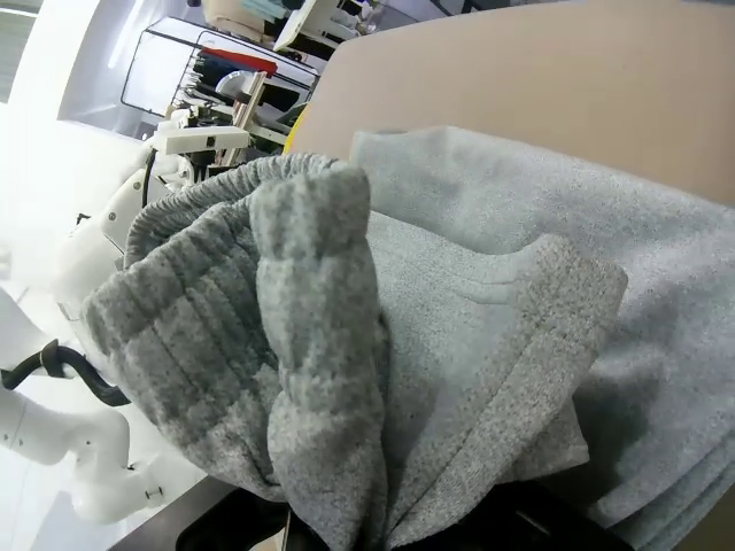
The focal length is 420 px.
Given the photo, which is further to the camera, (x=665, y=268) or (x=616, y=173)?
(x=616, y=173)

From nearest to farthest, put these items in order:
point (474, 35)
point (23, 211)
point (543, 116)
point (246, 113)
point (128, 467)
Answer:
point (543, 116)
point (474, 35)
point (128, 467)
point (246, 113)
point (23, 211)

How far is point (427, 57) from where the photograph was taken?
0.32 metres

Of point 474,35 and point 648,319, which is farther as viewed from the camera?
point 474,35

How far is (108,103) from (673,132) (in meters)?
5.09

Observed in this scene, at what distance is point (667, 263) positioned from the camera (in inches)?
4.49

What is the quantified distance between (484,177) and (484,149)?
1.8 cm

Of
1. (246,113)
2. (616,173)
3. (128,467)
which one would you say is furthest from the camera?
(246,113)

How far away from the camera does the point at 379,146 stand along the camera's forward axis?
304 millimetres

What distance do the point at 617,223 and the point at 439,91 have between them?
195 mm

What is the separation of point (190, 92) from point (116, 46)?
3.929 feet

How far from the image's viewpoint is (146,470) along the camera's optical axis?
640 millimetres

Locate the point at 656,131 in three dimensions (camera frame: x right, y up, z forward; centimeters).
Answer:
(11.1, 6.0, 12.5)

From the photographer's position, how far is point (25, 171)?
2.91 meters

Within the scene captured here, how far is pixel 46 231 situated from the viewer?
323.5 centimetres

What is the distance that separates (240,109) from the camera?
1.92m

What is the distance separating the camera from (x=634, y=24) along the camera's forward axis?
13.6 centimetres

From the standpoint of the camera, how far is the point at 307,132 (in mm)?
599

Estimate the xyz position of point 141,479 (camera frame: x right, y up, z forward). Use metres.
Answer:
(-0.411, -0.350, 0.620)

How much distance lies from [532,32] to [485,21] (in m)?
0.07

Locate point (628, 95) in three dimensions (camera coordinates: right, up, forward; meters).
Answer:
(0.111, 0.081, 0.138)

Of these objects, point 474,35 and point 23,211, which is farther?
point 23,211

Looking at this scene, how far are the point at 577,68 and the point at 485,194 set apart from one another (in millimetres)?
84
